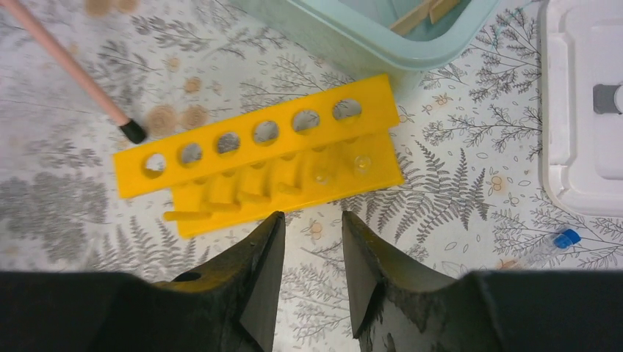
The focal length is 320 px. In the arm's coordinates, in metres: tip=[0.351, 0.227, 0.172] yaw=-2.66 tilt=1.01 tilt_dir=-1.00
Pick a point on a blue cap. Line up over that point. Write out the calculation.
Blue cap: at (567, 238)
Spot straight below the gripper: (339, 220)
Offset right in the image ≈ 0.201 m
Offset up in the image ≈ -0.018 m
Image right, in the arm's axes = (cos(yaw), sin(yaw)) = (cos(-2.66), sin(-2.66)) = (-0.886, -0.463)
Image up, in the arm's axes = (-sin(yaw), cos(yaw)) = (0.463, -0.886)
Move = offset right × image right + offset up × image up = 0.201 × (-0.886, -0.463) + (-0.018) × (0.463, -0.886) = (-0.186, -0.077) m
Target = tip + move = (0.351, 0.227) + (-0.186, -0.077) = (0.165, 0.150) m
Distance to move = √((-0.186)² + (-0.077)²) = 0.201 m
Lined up before the move (within 0.02 m)? 0.201 ≥ 0.02, so no
